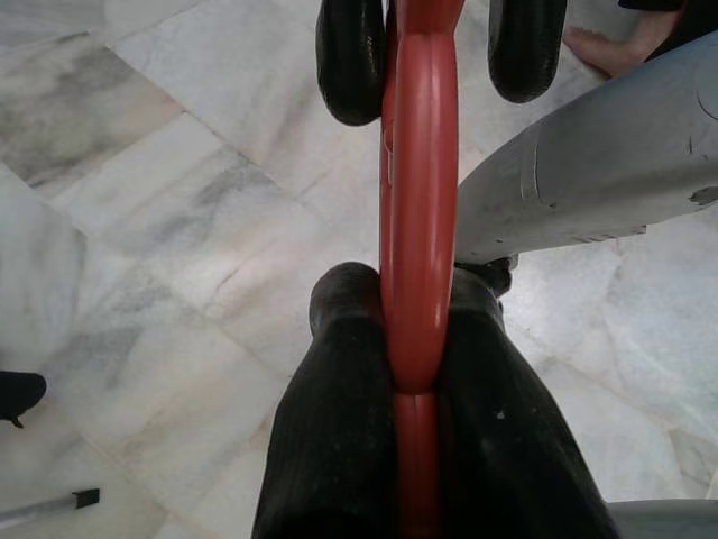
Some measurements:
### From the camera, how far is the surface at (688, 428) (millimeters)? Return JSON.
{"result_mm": 820}

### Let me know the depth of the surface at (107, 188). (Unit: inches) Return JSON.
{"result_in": 34.7}

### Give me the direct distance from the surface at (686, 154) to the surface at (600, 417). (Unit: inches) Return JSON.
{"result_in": 29.1}

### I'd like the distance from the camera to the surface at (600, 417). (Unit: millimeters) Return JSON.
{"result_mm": 814}

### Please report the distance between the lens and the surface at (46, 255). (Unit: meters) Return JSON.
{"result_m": 0.844}

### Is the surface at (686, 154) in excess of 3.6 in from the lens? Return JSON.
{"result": true}

